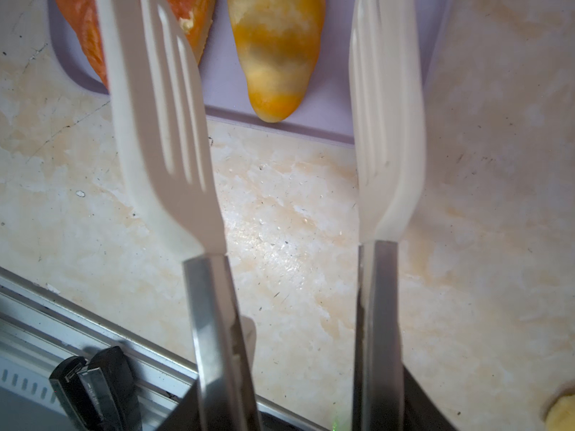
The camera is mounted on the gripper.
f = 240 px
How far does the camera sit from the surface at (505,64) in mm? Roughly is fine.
Roughly 161 millimetres
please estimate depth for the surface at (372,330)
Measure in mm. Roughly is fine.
Roughly 62 millimetres
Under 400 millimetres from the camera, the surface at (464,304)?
Yes
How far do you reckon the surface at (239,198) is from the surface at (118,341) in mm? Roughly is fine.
Roughly 195 millimetres
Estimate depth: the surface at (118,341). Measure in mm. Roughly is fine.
Roughly 259 millimetres
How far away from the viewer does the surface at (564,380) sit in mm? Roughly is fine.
Roughly 221 millimetres
